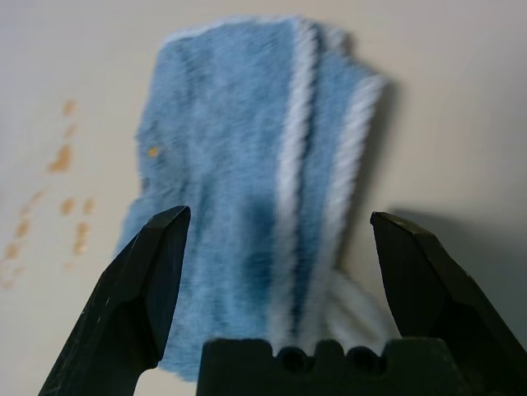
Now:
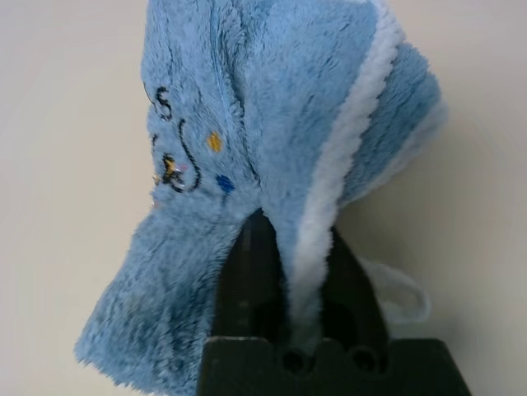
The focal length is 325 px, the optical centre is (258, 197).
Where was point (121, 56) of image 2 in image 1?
[112, 79]
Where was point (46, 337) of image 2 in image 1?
[70, 288]
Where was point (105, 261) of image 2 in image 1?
[98, 234]
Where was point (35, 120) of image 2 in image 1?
[72, 137]
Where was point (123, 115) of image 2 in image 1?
[111, 124]
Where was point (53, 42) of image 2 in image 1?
[82, 79]
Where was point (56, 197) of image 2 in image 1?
[78, 190]
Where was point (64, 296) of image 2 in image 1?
[79, 260]
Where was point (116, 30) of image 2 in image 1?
[111, 61]
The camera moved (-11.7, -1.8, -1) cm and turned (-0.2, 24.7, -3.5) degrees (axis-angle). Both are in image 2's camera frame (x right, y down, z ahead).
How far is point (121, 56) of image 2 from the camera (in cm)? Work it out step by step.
Same point in image 1: (112, 79)
Lens distortion: small
With the camera's turn undone = (112, 79) rotated by (0.2, -24.7, 3.5) degrees = (-102, 15)
Parallax in x = -102 - 121 = -223 px
Pixels from centre = -102 - 258 = -360 px
Depth = (focal length * move right - pixels from centre * move ahead) / parallax = (325 * (-11.7) - (-360) * (-1)) / (-223) = (-3802.5 - 360) / (-223) = -4162.5 / (-223) = 18.7 cm
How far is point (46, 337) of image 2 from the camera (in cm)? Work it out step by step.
Same point in image 1: (70, 288)
Lens distortion: small
With the camera's turn undone = (70, 288) rotated by (0.2, -24.7, 3.5) degrees = (-211, 309)
Parallax in x = -211 - 46 = -257 px
Pixels from centre = -211 - 258 = -469 px
Depth = (focal length * move right - pixels from centre * move ahead) / parallax = (325 * (-11.7) - (-469) * (-1)) / (-257) = (-3802.5 - 469) / (-257) = -4271.5 / (-257) = 16.6 cm
